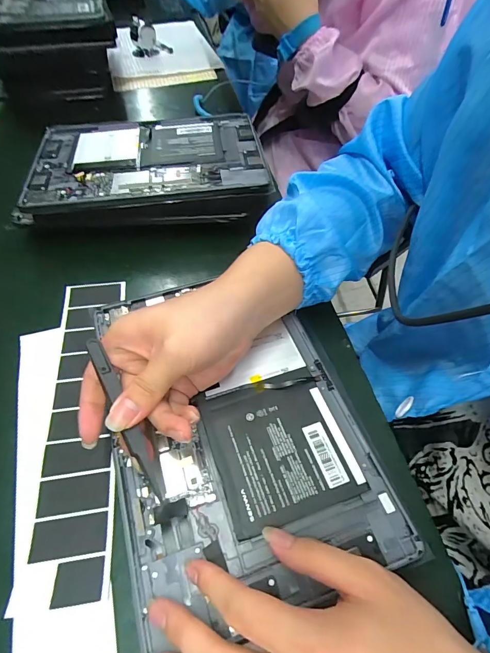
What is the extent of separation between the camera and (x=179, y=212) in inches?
15.16

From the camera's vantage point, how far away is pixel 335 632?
0.157 m

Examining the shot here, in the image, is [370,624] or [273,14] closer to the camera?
[370,624]

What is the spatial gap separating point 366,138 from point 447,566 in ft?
1.067

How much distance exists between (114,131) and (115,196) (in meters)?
0.138

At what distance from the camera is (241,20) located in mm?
1070

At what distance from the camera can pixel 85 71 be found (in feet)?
1.898

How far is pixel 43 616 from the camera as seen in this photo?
0.212 meters

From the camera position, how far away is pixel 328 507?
0.754 ft

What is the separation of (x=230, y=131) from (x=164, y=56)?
46.5 centimetres

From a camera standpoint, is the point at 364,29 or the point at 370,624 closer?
the point at 370,624

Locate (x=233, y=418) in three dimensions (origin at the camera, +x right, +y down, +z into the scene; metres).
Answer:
(-0.009, 0.067, 0.263)

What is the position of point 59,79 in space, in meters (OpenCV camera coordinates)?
(-0.294, -0.392, 0.580)

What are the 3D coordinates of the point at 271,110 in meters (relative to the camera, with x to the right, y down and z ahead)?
(0.055, -0.454, 0.770)

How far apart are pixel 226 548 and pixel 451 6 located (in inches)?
24.92

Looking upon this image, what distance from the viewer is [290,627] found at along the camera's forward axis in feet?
0.525

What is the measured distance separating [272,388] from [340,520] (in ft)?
0.321

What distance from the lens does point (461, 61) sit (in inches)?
8.99

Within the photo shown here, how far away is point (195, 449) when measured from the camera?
25.0 cm

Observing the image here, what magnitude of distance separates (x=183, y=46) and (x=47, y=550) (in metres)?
0.902

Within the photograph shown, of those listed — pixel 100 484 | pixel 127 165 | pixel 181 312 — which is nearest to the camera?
pixel 181 312

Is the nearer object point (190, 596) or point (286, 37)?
point (190, 596)

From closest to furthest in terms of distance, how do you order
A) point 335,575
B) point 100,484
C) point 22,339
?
1. point 335,575
2. point 100,484
3. point 22,339
